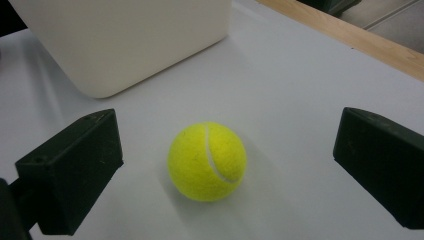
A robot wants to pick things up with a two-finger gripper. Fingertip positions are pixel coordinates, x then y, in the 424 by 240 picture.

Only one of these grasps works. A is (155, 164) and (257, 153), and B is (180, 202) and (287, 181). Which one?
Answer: A

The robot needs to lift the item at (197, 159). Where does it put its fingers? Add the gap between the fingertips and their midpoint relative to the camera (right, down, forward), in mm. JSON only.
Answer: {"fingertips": [[156, 173], [257, 159]], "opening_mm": 85, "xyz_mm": [-3, 38, 182]}

